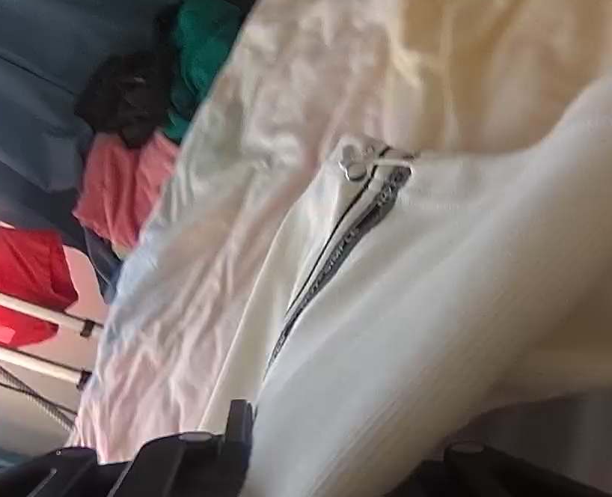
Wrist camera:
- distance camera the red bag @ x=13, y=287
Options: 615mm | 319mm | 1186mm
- 1186mm
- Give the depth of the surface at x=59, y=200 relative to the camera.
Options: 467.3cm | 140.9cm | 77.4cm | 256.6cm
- 140.9cm
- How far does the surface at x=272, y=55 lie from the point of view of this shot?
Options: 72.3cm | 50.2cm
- 50.2cm
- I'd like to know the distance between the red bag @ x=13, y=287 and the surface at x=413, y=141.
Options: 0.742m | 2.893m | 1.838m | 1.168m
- 1.168m
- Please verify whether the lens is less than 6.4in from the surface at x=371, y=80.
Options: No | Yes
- No
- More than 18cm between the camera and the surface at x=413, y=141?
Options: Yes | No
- Yes
